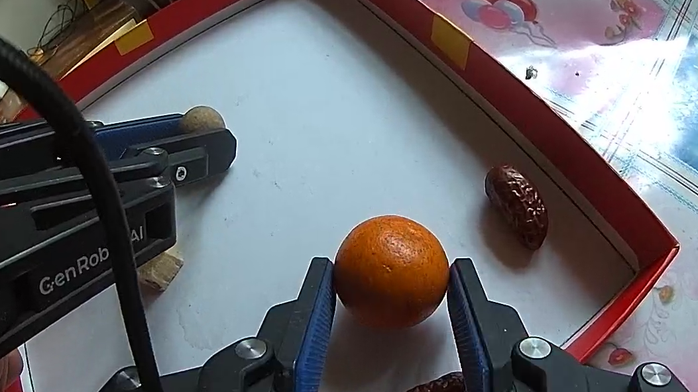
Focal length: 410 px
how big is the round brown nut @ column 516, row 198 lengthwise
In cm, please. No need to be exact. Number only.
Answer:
3
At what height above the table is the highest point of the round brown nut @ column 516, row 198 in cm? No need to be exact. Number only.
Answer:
2
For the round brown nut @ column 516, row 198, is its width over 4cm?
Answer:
Nope.
